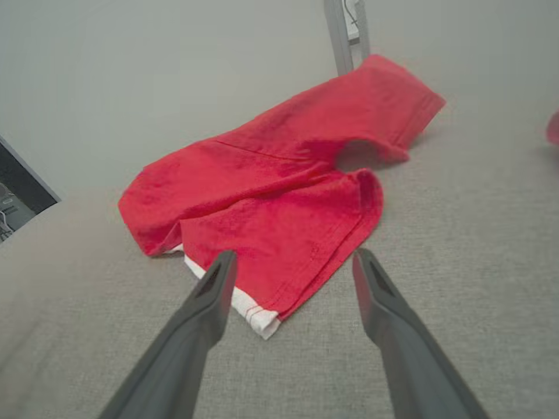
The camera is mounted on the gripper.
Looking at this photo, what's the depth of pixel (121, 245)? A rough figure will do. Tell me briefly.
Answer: Measured from the camera, pixel (121, 245) is 32 cm away.
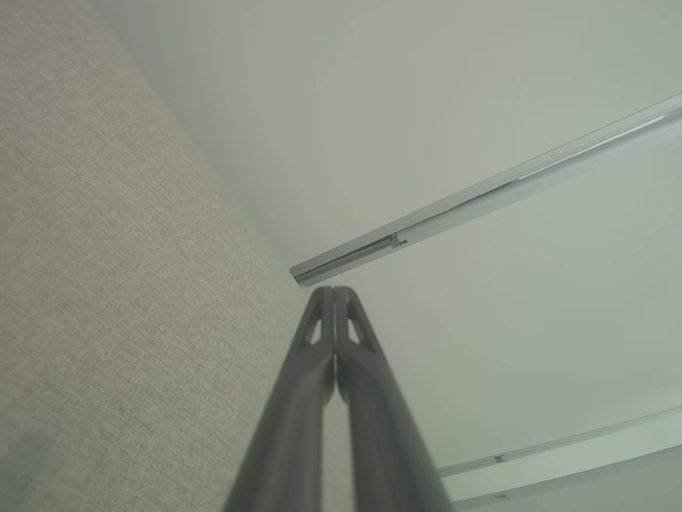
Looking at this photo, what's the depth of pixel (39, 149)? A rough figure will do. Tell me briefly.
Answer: Measured from the camera, pixel (39, 149) is 19 cm away.
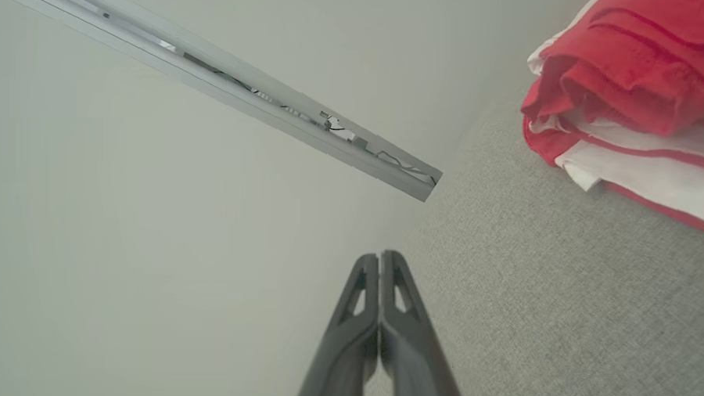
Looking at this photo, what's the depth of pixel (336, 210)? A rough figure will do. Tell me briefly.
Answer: Measured from the camera, pixel (336, 210) is 75 cm away.
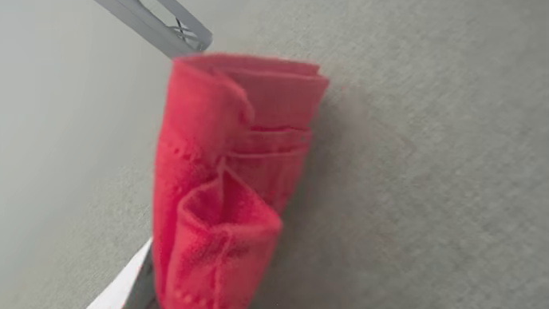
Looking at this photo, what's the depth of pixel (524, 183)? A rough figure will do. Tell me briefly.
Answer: Measured from the camera, pixel (524, 183) is 11 cm away.
